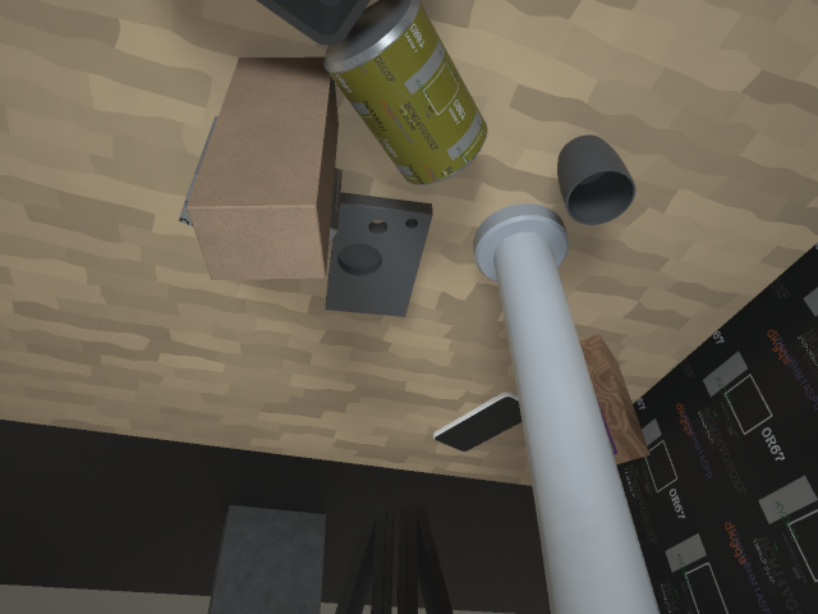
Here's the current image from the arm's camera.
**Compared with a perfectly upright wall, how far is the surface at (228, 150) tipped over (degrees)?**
0

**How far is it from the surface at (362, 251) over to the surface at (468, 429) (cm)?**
36.4

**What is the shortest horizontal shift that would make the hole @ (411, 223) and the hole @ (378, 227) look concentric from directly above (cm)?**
3.1

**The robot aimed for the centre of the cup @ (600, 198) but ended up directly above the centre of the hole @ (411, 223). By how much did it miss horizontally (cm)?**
15.8

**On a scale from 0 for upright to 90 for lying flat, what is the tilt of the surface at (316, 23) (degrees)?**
1

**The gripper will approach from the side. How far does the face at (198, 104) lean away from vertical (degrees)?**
90

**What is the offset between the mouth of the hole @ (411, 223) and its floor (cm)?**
1.2

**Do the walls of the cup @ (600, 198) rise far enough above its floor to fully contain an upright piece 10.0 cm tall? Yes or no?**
No.

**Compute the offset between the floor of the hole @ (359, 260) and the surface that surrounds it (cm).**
1.1

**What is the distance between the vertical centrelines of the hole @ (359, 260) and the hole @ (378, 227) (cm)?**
4.5

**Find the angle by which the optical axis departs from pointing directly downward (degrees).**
48

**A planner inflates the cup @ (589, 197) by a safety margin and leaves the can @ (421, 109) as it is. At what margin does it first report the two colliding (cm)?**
7.9

